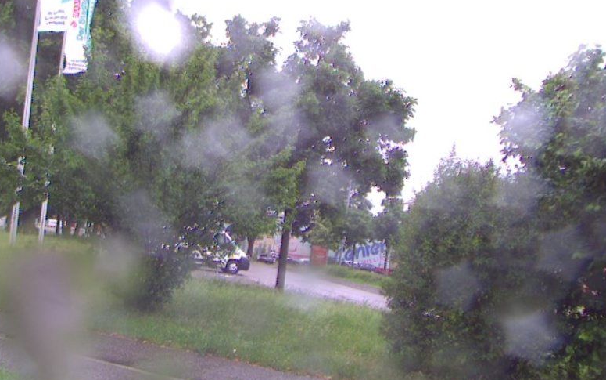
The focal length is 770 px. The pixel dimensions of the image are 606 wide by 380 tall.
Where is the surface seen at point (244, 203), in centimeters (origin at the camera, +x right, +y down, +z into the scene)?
(-96, 21, 1241)

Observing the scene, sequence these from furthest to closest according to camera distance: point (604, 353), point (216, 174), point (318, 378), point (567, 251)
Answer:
point (216, 174) > point (567, 251) > point (318, 378) > point (604, 353)

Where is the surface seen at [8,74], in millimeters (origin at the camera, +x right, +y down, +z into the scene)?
(-17135, -6524, 43928)

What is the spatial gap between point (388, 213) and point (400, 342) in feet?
146

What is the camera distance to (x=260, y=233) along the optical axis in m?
12.9

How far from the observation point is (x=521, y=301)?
957 centimetres

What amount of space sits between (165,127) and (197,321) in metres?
3.39

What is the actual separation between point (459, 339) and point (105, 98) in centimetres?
668

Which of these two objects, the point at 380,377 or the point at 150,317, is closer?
the point at 380,377

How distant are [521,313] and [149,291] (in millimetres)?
6108

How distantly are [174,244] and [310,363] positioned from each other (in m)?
4.30

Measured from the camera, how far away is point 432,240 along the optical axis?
10.1 m

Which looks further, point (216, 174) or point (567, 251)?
point (216, 174)

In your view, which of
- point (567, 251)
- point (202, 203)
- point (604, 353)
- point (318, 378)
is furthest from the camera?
point (202, 203)

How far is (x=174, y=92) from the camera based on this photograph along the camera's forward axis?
14125 millimetres

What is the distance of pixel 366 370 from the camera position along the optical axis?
33.6 feet

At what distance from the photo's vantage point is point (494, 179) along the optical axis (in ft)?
33.2

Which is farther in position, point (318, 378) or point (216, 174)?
point (216, 174)

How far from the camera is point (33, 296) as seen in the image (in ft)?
43.0

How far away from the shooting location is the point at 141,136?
38.6ft

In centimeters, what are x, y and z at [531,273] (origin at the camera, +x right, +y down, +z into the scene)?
(266, 96, 952)

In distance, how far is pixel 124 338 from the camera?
1076 cm

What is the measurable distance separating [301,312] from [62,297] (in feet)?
14.4
